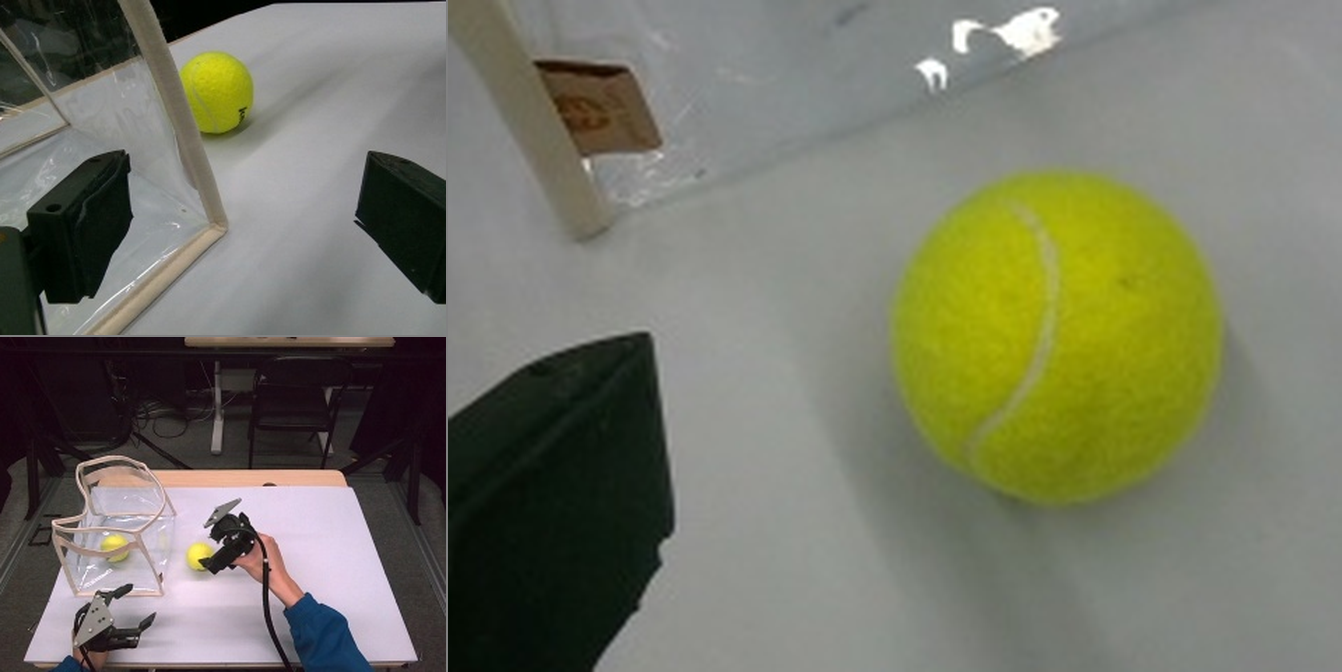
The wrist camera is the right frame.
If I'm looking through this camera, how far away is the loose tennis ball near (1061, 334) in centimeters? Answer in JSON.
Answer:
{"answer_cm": 14.4}
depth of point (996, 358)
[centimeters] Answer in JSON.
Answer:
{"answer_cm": 14.9}
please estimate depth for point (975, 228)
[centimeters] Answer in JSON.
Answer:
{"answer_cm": 15.9}
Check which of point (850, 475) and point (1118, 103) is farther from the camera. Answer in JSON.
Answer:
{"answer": "point (1118, 103)"}
